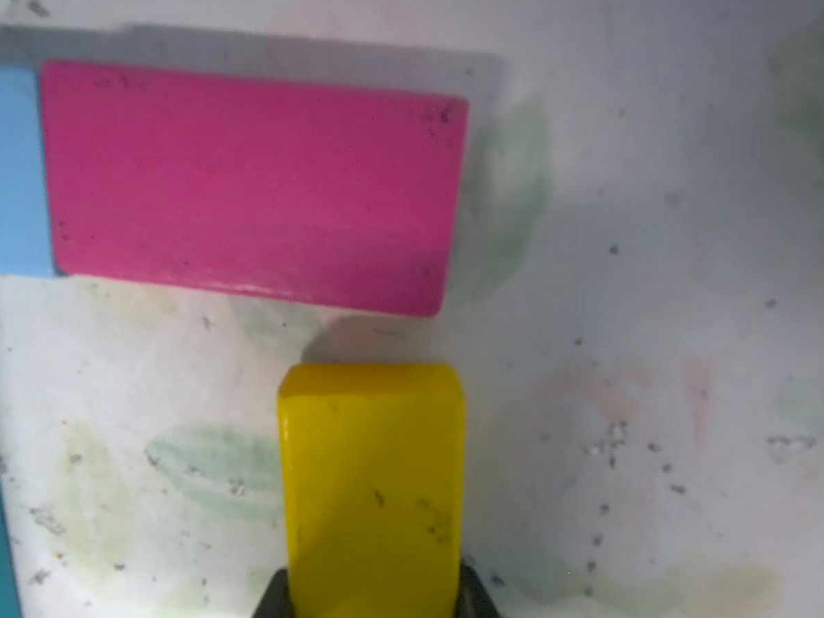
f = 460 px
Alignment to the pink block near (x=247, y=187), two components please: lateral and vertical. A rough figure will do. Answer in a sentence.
Go 2 cm to the left and 7 cm up.
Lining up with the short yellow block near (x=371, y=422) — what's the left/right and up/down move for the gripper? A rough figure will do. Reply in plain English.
0 cm to the right and 4 cm up, then it's aligned.
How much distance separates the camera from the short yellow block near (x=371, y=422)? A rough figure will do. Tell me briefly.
Looks like 7 cm.
